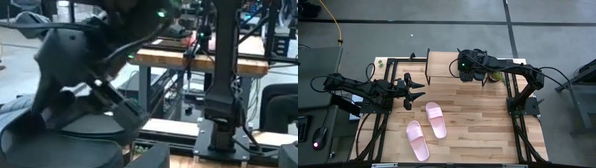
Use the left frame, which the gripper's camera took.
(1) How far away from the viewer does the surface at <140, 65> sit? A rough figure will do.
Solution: 72in
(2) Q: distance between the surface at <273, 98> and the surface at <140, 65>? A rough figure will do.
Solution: 33in
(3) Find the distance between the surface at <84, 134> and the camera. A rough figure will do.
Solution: 18in
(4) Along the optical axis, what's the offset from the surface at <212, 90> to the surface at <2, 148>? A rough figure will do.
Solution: -11in
